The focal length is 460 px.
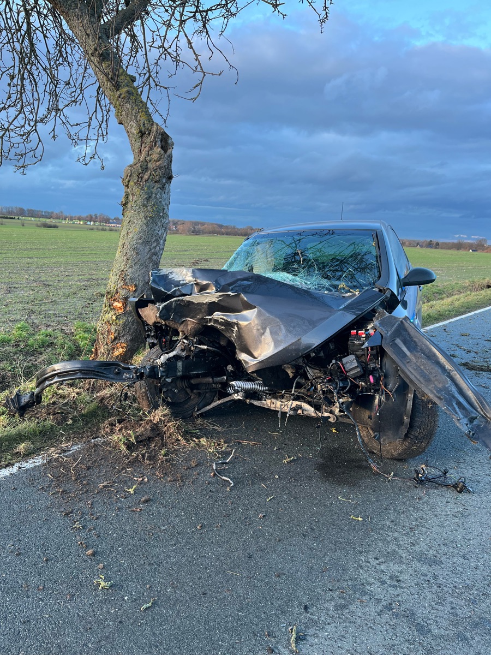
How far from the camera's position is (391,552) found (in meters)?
2.75

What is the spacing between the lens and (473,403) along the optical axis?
293cm

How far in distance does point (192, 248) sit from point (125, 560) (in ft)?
159

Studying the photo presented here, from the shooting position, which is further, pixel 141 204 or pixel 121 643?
pixel 141 204

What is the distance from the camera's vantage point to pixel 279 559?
264 cm

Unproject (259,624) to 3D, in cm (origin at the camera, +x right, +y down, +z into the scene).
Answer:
(7, 140, 217)

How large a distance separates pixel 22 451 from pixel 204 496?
5.46ft

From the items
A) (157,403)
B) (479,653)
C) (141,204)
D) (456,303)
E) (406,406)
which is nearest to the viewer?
(479,653)

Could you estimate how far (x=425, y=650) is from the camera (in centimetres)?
204

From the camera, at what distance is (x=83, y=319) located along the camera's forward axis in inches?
356

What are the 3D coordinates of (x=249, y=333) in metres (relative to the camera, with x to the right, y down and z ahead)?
(0.03, 0.04, 3.27)

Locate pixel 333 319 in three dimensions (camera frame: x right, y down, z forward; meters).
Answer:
(0.60, -0.06, 3.12)

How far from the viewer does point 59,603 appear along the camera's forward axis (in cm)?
226

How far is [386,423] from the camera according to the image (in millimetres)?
3574

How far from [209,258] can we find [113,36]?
29100mm

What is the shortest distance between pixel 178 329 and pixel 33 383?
2.23 m

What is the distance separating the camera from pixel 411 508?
10.5 ft

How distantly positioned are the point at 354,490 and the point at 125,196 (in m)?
4.34

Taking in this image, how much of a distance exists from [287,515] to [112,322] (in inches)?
131

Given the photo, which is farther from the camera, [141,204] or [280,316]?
[141,204]

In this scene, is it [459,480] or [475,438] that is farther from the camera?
[459,480]

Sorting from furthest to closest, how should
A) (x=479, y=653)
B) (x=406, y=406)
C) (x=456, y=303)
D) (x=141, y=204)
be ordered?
(x=456, y=303) > (x=141, y=204) > (x=406, y=406) > (x=479, y=653)

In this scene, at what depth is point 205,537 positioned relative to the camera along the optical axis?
9.26 ft
